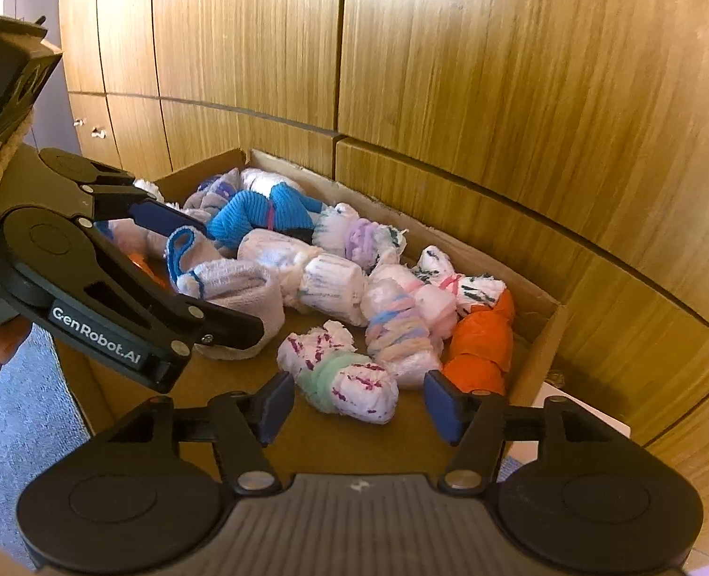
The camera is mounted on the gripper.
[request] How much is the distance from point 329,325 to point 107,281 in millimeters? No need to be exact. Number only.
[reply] 110
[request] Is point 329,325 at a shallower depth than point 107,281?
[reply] No.
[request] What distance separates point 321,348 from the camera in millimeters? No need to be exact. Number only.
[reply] 167
